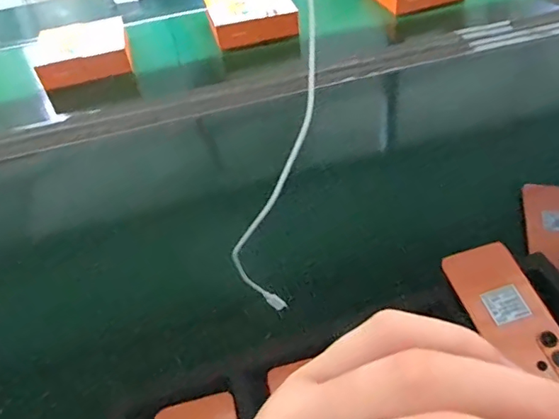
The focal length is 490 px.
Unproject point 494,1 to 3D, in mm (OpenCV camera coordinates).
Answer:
(657, -637, 1488)

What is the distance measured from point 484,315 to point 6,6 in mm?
2367

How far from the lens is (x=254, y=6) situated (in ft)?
3.829

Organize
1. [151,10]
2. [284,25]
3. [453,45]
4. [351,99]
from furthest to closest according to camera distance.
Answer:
[351,99], [151,10], [284,25], [453,45]

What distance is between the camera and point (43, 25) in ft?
7.656

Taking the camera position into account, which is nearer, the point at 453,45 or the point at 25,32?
the point at 453,45

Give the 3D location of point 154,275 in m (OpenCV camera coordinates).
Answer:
(-0.265, 0.141, 1.050)

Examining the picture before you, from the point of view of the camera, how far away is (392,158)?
1.764 metres

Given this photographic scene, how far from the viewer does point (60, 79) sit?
3.463ft

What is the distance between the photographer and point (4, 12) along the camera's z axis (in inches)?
84.88

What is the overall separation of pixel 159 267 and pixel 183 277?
0.057 m

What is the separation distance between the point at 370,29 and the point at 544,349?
1058 mm

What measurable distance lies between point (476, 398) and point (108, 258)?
0.998 meters

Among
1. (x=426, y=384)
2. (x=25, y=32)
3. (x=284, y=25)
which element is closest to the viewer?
(x=426, y=384)

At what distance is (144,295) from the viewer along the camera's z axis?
1034mm

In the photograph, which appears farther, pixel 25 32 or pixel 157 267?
pixel 25 32

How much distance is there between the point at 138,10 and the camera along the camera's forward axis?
1.439 metres

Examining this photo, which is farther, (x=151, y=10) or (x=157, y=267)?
(x=151, y=10)

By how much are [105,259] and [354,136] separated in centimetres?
102.7

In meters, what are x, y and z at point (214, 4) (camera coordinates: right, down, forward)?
(-0.157, -0.496, 1.191)

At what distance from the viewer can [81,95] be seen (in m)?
1.081

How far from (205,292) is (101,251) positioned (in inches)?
9.15

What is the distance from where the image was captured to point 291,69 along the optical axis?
1.208 meters
